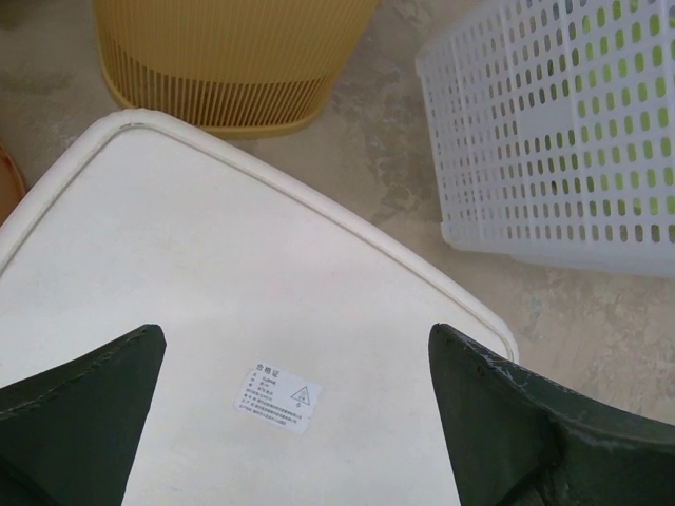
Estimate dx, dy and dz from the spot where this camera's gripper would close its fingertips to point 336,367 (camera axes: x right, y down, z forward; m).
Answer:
(0.012, 0.047, 0.139)

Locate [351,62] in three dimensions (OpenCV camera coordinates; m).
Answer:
(0.016, -0.226, 0.541)

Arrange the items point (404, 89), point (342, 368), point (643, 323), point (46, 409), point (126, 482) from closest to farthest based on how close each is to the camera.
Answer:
point (46, 409) → point (126, 482) → point (342, 368) → point (404, 89) → point (643, 323)

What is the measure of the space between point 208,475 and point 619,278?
2.019 feet

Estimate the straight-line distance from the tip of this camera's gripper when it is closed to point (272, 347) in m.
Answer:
0.133

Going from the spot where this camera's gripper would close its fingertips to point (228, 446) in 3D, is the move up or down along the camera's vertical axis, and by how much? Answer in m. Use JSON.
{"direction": "down", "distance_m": 0.087}

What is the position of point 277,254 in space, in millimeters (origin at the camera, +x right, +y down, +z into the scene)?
(-37, 1, 282)

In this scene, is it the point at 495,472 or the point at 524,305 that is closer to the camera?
the point at 495,472

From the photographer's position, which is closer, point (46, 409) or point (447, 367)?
point (46, 409)

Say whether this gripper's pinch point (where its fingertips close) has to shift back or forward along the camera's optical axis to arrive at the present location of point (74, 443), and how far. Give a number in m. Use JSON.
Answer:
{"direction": "back", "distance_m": 0.058}

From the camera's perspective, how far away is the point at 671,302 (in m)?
0.673

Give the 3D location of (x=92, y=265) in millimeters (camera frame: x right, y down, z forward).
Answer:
(-137, 7, 246)

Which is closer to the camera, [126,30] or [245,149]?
[126,30]

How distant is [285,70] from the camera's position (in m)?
0.378

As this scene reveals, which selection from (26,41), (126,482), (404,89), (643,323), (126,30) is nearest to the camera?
(126,482)

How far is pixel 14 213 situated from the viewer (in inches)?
9.22

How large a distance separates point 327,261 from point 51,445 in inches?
8.59

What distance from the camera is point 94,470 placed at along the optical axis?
98mm

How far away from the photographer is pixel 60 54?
432mm

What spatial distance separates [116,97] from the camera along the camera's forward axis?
0.434 metres

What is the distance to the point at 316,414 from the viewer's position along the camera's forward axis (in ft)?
0.915

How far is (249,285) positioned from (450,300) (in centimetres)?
14.2

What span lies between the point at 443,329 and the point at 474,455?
3.8cm

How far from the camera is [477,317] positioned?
32.7 centimetres

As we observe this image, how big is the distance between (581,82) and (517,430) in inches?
11.56

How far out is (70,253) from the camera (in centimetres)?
24.3

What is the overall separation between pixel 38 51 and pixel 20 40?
0.018 metres
